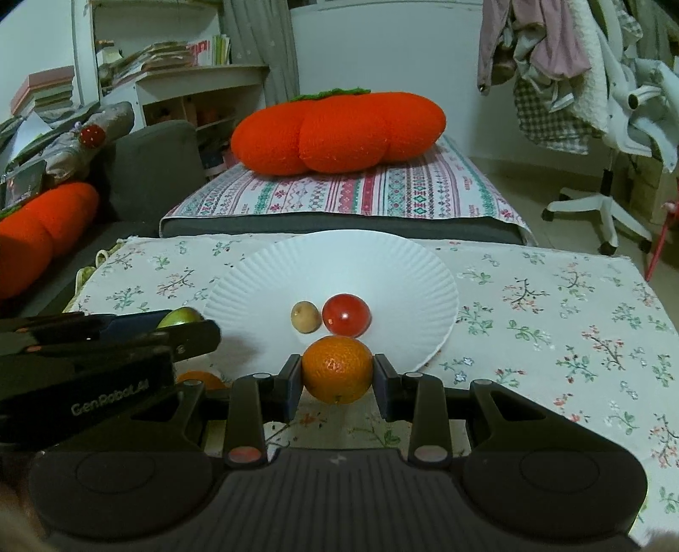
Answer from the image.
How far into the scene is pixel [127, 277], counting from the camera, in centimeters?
About 36.3 centimeters
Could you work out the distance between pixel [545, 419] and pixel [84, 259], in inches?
About 22.1 inches
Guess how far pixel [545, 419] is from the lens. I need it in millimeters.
About 60 millimeters
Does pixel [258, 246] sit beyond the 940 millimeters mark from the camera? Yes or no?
No
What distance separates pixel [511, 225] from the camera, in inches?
About 14.4 inches
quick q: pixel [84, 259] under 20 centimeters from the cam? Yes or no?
No
